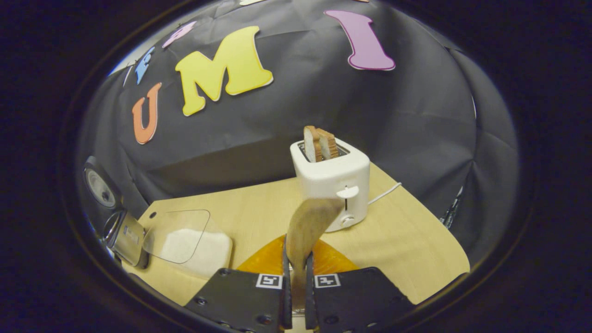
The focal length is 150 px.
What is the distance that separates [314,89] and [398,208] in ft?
1.251

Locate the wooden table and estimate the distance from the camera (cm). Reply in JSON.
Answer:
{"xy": [407, 249], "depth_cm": 18.3}

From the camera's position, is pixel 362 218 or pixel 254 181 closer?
pixel 362 218

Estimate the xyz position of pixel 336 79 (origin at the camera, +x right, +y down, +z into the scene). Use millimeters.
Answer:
(110, -289, 295)

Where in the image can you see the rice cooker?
[124, 237]

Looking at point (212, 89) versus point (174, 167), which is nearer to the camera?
point (212, 89)

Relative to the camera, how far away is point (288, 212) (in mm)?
369

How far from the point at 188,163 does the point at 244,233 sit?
399 millimetres

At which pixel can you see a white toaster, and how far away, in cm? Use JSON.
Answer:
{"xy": [332, 182], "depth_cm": 21.8}

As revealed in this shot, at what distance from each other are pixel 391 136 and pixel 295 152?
337mm

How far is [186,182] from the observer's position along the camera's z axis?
0.562 m

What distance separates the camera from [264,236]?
30.6 cm

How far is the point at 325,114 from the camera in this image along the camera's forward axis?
1.193 ft

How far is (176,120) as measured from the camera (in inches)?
15.73

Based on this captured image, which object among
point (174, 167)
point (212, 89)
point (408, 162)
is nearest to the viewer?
point (212, 89)

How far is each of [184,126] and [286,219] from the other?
1.636ft

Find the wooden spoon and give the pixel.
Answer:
(311,224)

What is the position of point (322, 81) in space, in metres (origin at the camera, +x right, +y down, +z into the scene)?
(0.074, -0.283, 0.302)

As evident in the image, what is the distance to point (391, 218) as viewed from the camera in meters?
0.263

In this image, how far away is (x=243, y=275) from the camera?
0.066 metres

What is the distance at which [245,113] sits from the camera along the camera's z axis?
0.376 metres
